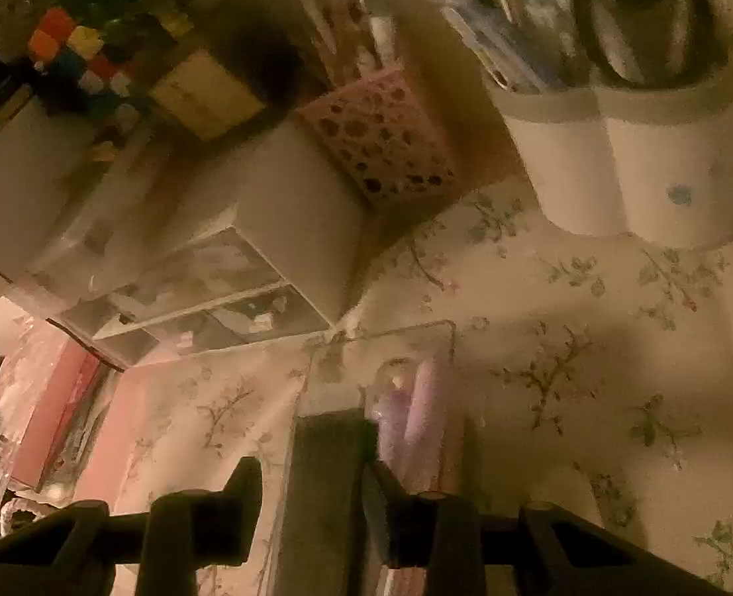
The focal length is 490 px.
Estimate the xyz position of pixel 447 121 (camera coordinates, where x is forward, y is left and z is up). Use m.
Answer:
(0.309, -0.055, 0.116)

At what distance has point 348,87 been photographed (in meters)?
0.262

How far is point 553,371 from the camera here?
0.209 metres

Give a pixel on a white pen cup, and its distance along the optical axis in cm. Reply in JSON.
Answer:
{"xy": [629, 161], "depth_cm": 18.3}

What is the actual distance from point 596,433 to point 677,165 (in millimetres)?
114

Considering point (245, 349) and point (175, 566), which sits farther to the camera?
point (245, 349)

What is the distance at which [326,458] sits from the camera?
179 millimetres

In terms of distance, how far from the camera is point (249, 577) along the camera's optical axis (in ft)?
0.703

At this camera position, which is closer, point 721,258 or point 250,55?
point 721,258

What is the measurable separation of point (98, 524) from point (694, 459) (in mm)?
194

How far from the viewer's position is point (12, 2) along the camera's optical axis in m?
0.230

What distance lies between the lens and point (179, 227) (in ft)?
0.871

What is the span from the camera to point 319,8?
252 millimetres

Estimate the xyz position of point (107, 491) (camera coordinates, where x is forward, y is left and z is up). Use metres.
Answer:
(0.316, 0.195, -0.144)

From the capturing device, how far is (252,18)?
276mm

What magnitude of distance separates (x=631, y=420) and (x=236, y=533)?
16.2 centimetres

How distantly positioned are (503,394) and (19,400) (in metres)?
0.580

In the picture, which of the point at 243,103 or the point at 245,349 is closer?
the point at 243,103
